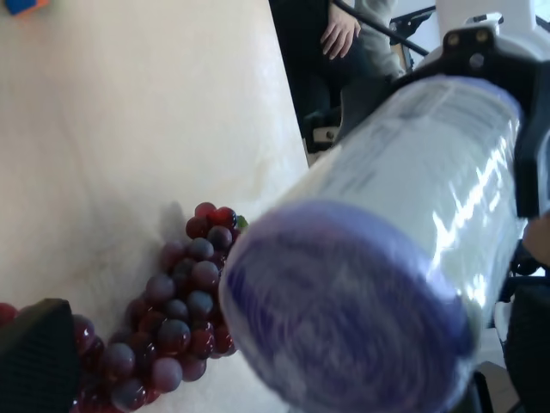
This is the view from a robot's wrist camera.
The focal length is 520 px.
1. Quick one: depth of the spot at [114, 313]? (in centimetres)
31.1 centimetres
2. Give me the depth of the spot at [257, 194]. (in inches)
23.0 inches
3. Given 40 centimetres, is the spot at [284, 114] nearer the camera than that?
no
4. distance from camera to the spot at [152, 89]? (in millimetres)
408 millimetres
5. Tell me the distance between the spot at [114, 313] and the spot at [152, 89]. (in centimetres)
18.2 centimetres
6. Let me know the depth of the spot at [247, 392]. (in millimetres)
458 millimetres
